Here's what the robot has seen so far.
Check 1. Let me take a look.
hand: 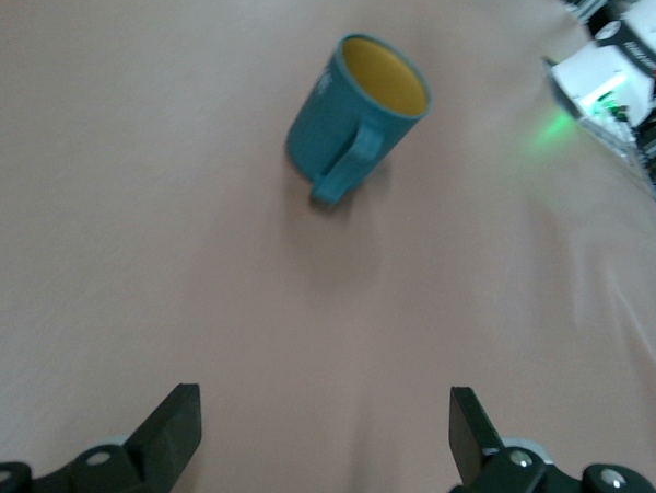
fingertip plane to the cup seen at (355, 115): 13.0cm
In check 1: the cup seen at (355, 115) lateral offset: 1.2cm right
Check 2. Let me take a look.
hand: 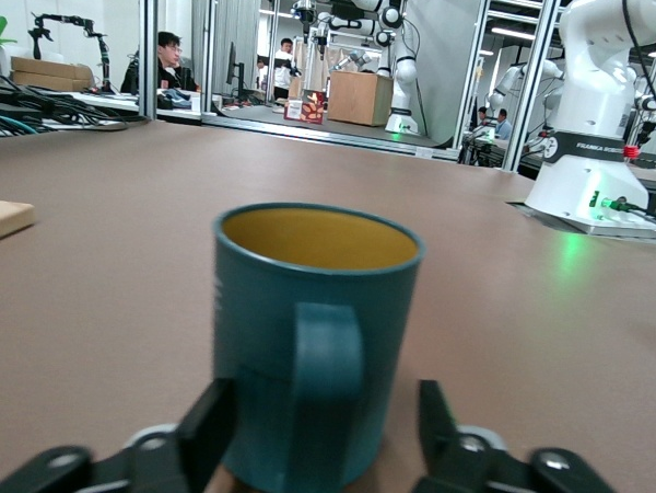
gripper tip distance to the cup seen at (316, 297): 6.2cm
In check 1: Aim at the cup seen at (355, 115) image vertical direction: up
